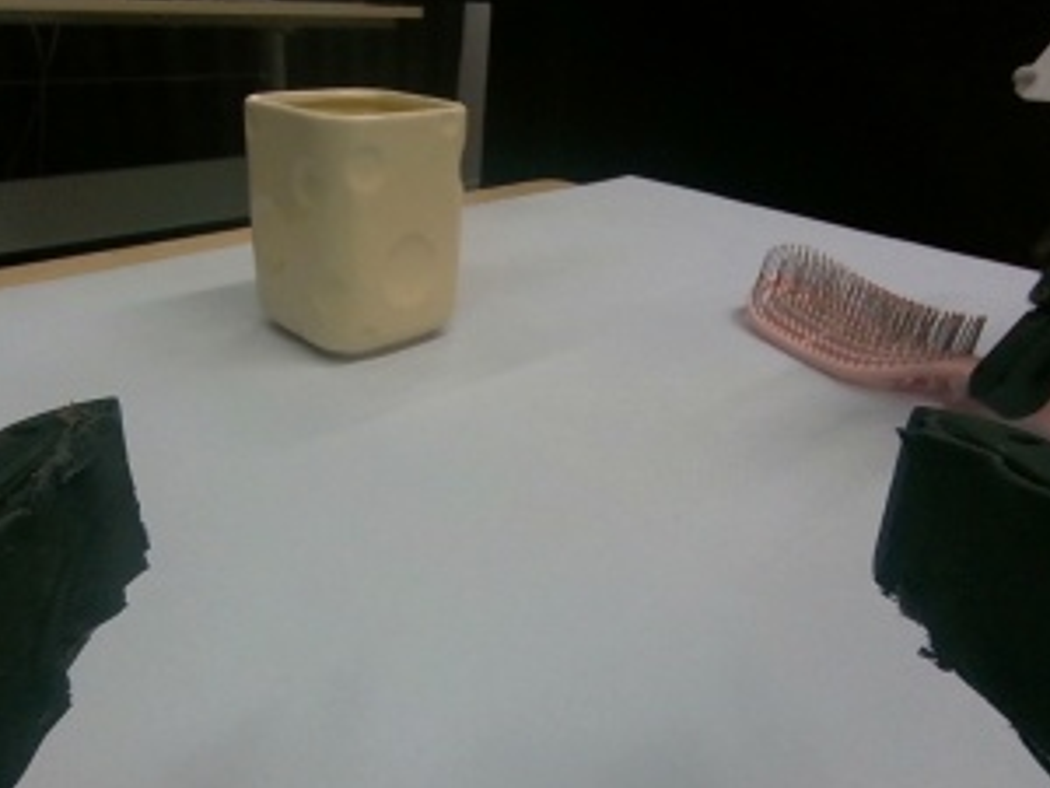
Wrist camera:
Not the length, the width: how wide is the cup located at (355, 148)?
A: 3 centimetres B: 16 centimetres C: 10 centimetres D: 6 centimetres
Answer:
C
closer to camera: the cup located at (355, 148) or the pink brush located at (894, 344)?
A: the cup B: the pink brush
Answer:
A
